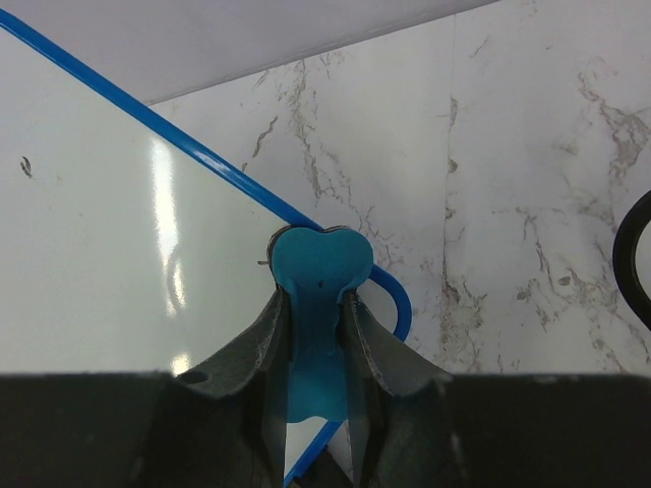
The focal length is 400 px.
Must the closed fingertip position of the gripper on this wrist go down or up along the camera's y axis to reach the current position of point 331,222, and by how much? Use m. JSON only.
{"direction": "up", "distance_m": 0.034}

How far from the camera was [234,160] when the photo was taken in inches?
11.00

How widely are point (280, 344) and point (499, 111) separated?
6.25 inches

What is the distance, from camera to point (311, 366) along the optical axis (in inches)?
5.48

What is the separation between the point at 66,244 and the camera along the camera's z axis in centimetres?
15.8

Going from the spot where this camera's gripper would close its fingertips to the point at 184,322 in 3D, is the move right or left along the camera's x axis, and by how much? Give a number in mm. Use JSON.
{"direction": "left", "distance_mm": 56}

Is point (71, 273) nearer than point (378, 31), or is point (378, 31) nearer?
point (71, 273)

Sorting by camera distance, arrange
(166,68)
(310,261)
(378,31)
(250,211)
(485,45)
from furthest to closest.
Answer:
1. (166,68)
2. (378,31)
3. (485,45)
4. (250,211)
5. (310,261)

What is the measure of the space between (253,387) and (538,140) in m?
0.17

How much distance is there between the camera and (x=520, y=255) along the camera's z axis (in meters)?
0.17

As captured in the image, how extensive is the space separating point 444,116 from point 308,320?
0.435 feet

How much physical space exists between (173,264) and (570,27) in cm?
20.7

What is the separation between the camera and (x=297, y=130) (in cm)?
25.5

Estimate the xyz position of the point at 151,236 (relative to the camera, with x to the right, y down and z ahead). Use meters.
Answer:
(-0.069, -0.003, 0.158)

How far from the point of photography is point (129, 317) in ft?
0.54

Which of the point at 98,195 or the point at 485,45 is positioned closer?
the point at 98,195

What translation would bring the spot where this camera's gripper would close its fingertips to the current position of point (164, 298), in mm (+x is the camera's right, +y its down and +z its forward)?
(-63, 1, 14)

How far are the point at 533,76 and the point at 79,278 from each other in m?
0.22

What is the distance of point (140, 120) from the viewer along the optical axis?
0.15 meters

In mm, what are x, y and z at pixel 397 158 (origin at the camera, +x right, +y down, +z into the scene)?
(39, -47, 213)

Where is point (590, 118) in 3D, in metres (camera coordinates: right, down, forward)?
(0.115, -0.054, 0.169)

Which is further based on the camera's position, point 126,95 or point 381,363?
point 126,95

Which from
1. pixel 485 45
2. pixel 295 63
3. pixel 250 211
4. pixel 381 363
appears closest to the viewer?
pixel 381 363

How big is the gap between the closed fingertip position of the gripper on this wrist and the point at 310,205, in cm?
9.7

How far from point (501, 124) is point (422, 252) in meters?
0.07

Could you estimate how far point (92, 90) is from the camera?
14.9cm

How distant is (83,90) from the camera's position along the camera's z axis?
0.15 m
